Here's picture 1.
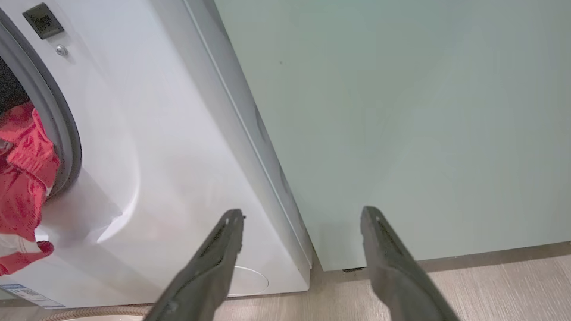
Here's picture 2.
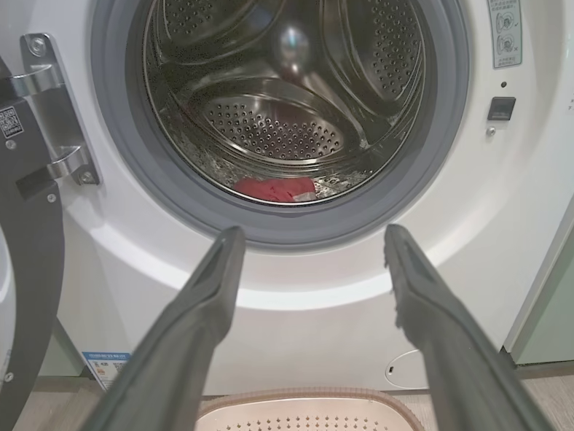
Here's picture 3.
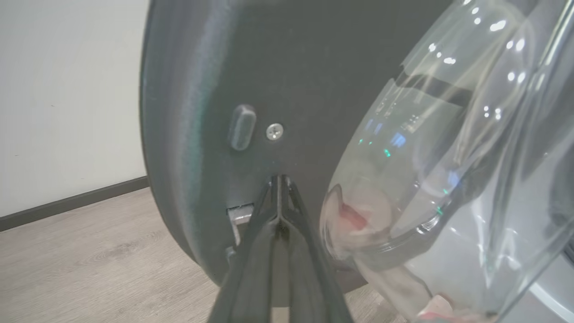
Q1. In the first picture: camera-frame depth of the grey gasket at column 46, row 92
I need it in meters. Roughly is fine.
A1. 0.27 m

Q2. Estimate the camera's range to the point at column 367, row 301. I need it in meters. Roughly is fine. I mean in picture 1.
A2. 0.47 m

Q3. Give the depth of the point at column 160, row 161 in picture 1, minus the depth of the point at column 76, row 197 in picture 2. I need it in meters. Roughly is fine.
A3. -0.09 m

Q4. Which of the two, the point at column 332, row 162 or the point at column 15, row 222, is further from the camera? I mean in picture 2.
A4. the point at column 332, row 162

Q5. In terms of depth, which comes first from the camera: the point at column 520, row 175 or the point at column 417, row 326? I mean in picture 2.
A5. the point at column 417, row 326

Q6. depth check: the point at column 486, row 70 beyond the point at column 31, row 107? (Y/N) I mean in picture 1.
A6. N

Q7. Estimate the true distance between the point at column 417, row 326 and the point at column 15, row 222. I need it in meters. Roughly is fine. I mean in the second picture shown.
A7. 0.32 m

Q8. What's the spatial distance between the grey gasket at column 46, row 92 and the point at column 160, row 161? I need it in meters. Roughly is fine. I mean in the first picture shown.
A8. 0.12 m

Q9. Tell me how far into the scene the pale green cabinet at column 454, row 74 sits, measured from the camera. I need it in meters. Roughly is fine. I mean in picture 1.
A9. 0.22 m

